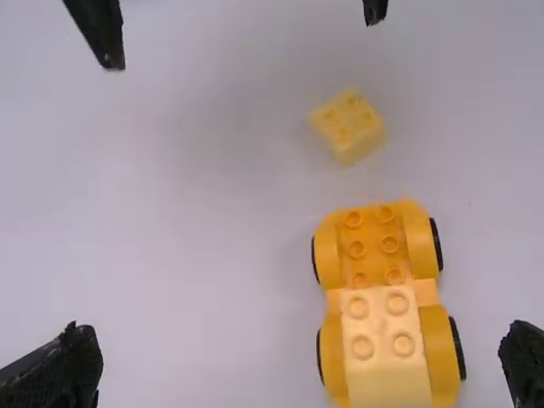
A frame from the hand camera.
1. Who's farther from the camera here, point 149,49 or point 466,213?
Point 149,49
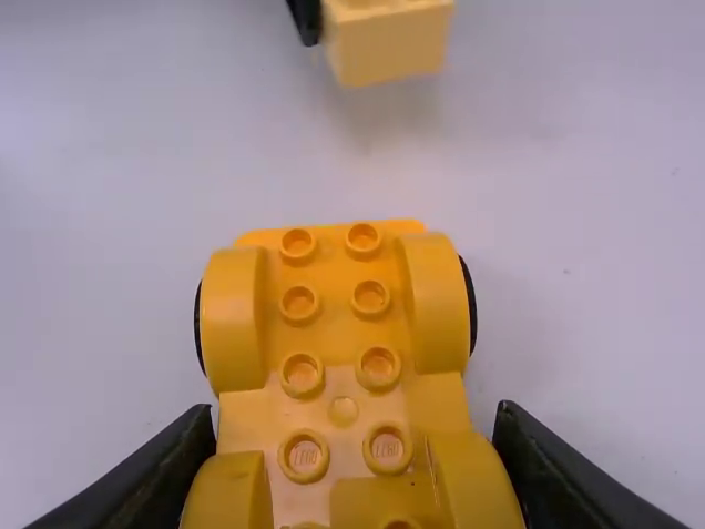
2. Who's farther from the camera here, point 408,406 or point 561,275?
Point 561,275
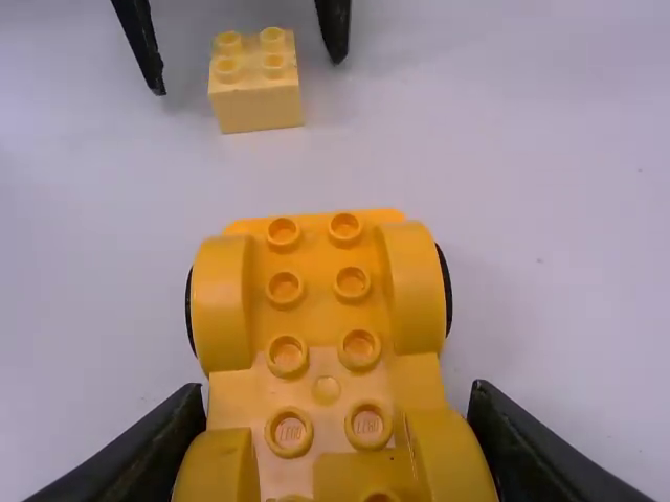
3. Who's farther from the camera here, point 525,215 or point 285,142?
Point 285,142
